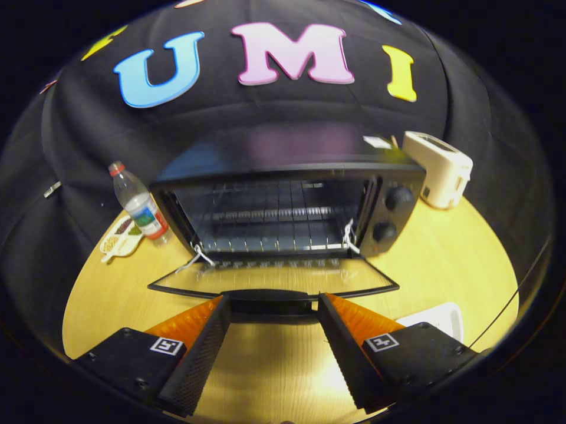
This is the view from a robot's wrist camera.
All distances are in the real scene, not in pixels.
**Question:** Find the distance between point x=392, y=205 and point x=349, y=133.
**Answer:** 0.149 m

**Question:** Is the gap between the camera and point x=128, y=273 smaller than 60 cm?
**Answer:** yes

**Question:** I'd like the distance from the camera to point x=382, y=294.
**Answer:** 0.243 m

